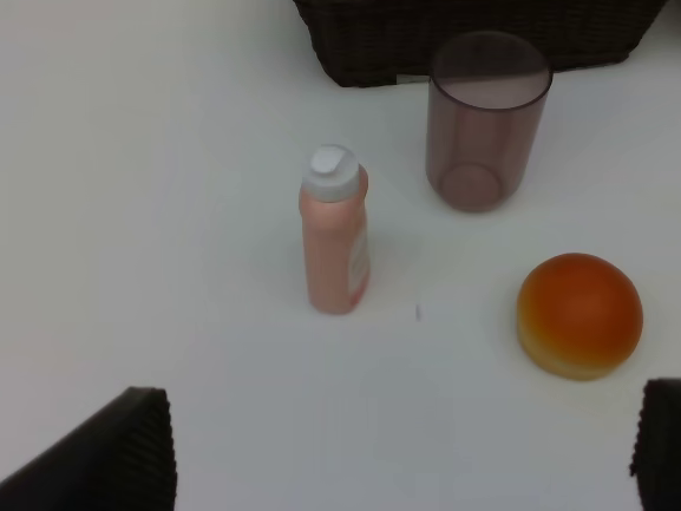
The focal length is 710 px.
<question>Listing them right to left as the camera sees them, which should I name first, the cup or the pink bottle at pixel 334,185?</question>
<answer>the cup</answer>
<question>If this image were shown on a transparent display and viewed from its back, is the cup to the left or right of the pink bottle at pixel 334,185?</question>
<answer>left</answer>
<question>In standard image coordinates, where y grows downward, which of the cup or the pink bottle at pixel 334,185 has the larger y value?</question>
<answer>the pink bottle</answer>
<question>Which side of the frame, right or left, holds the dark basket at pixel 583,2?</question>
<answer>right</answer>
